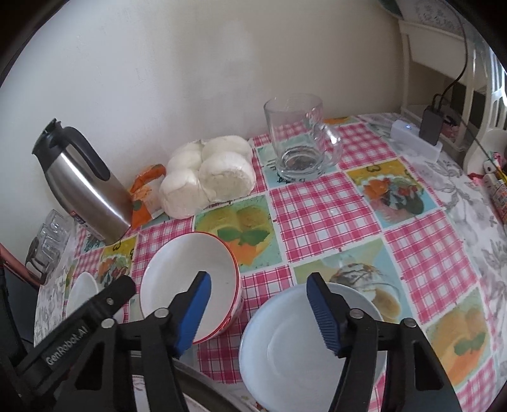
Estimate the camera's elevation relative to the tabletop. About 208 mm.
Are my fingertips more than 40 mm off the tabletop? Yes.
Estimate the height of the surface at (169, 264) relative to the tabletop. About 46 mm.
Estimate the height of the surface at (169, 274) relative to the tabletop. About 40 mm.
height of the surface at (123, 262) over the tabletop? About 0 mm.
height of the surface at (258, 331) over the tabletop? About 47 mm.
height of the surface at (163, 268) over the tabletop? About 48 mm.
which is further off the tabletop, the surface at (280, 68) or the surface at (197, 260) The surface at (280, 68).
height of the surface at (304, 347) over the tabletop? About 25 mm.
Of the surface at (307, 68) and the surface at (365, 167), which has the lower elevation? The surface at (365, 167).
